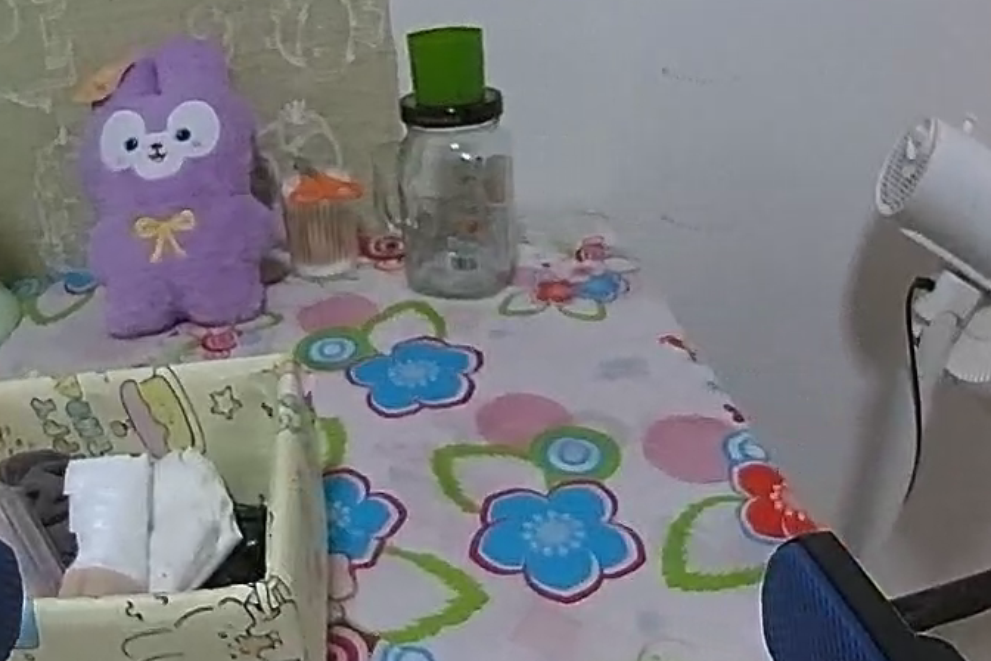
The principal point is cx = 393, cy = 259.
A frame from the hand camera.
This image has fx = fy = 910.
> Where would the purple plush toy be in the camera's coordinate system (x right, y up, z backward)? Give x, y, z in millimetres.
[-147, 24, -625]
